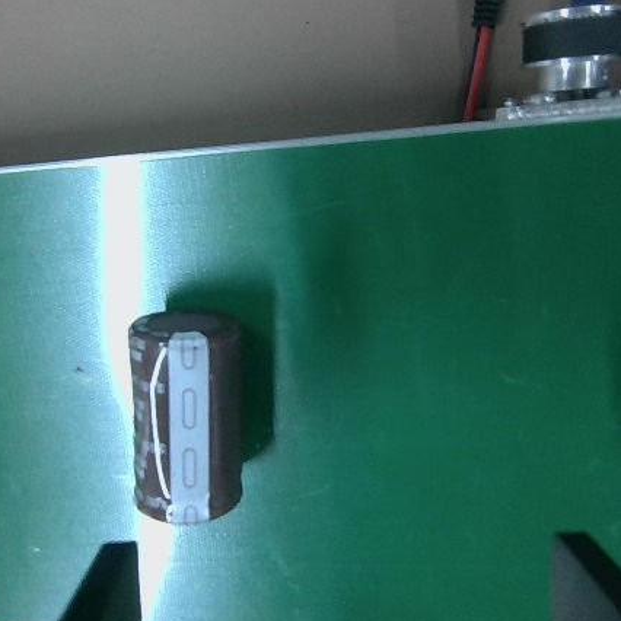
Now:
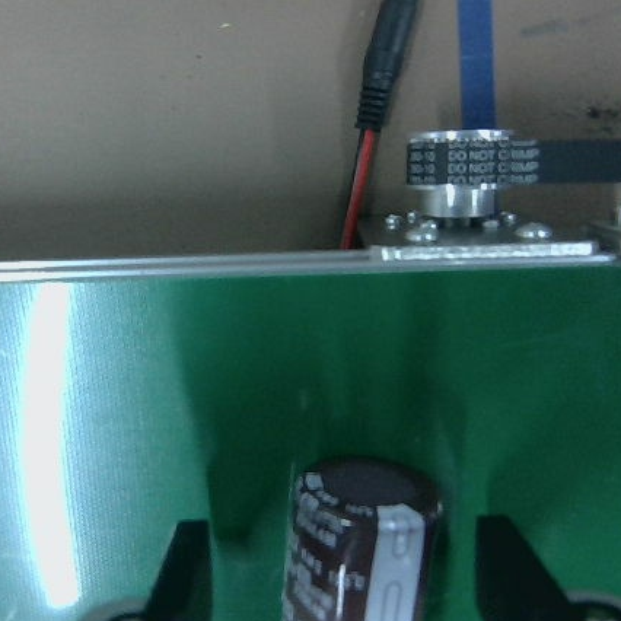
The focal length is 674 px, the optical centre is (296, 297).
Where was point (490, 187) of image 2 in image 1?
[602, 58]
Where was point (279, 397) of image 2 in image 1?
[418, 246]
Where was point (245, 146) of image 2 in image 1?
[371, 52]
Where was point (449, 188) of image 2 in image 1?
[564, 62]
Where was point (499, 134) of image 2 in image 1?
[609, 9]
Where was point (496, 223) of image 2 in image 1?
[608, 93]
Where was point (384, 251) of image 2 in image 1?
[508, 111]
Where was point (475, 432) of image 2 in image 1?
[594, 271]
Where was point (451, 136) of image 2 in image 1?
[564, 13]
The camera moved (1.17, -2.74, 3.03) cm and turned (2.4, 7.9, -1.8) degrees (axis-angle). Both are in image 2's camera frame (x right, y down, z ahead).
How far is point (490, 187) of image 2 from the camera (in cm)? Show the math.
Match in image 1: (602, 58)
Lens distortion: small
With the camera's turn undone = (602, 58) rotated by (-2.4, -7.9, 1.8) degrees = (499, 108)
Shift in y = 108 - 187 = -79 px
Pixels from centre = 108 - 297 = -189 px
Depth = (focal length * move down - pixels from centre * move ahead) / shift = (674 * (-2.74) - (-189) * 3.03) / (-79) = (-1846.76 - (-572.67)) / (-79) = -1274.09 / (-79) = 16.1 cm
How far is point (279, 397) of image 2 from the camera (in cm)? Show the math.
Match in image 1: (418, 246)
Lens distortion: small
With the camera's turn undone = (418, 246) rotated by (-2.4, -7.9, 1.8) degrees = (325, 277)
Shift in y = 277 - 397 = -120 px
Pixels from centre = 277 - 297 = -20 px
Depth = (focal length * move down - pixels from centre * move ahead) / shift = (674 * (-2.74) - (-20) * 3.03) / (-120) = (-1846.76 - (-60.6)) / (-120) = -1786.16 / (-120) = 14.9 cm
